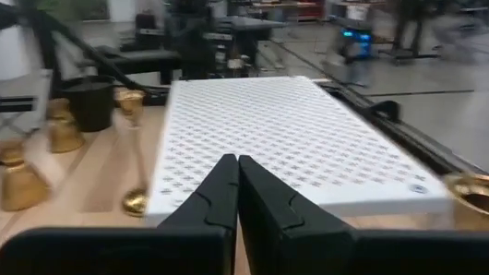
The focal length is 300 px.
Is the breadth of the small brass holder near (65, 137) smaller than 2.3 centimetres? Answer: no
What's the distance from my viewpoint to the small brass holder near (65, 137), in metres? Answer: I'd say 0.563 metres.
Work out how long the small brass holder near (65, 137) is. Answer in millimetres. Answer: 99 millimetres end to end.
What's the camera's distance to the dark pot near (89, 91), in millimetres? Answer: Around 594 millimetres.
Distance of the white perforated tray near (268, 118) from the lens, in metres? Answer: Looks like 0.333 metres.
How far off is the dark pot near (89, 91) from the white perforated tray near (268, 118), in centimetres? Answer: Straight line: 40.5 centimetres.
